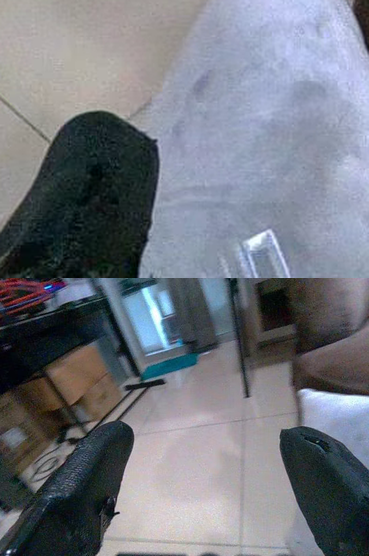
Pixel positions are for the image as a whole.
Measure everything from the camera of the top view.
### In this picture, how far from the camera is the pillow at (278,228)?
Somewhere near 219 millimeters.

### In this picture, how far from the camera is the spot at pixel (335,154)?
Somewhere near 223 millimeters.

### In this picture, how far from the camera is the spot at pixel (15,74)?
Somewhere near 756 millimeters.

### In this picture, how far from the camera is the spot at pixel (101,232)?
Somewhere near 72 millimeters.

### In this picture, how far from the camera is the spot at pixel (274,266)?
Somewhere near 215 millimeters.

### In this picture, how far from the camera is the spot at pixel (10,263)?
Somewhere near 65 millimeters.

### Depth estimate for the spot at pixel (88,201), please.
Around 74 millimeters.

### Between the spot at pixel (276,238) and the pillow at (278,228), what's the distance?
Just about 4 millimeters.

